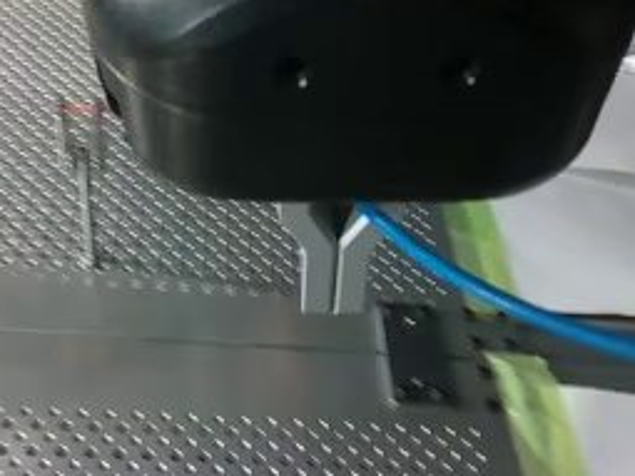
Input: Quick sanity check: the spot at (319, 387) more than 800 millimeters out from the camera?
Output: no
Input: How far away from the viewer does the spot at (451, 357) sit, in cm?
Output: 64.0 centimeters
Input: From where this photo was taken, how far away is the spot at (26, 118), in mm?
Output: 750 millimeters
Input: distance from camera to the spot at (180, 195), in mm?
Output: 714 millimeters
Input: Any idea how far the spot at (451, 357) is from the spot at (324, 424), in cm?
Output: 13.2 centimeters
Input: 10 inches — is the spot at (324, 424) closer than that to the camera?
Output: no
